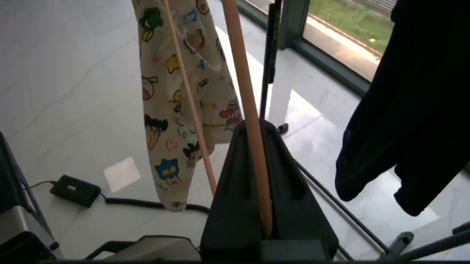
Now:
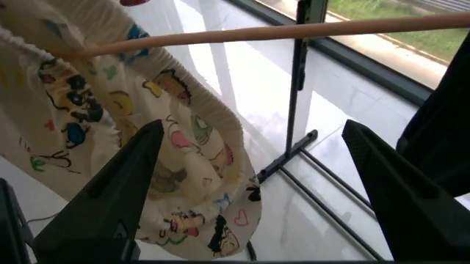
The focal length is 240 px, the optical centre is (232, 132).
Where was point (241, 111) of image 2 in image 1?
hidden
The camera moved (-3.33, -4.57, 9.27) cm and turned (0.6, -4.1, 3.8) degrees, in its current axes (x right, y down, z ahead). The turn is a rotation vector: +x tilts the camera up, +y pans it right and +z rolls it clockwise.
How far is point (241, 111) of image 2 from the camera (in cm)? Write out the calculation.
In image 1: hidden, so can't triangulate
Estimated depth ≈ 150.0 cm
